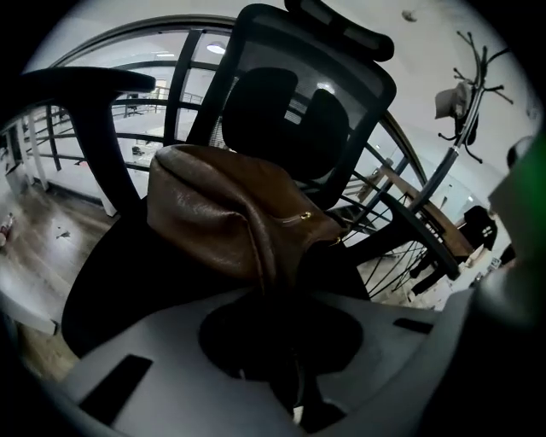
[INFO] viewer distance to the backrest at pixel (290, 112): 256mm
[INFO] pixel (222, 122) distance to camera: 248mm
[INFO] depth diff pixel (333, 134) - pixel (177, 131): -148mm
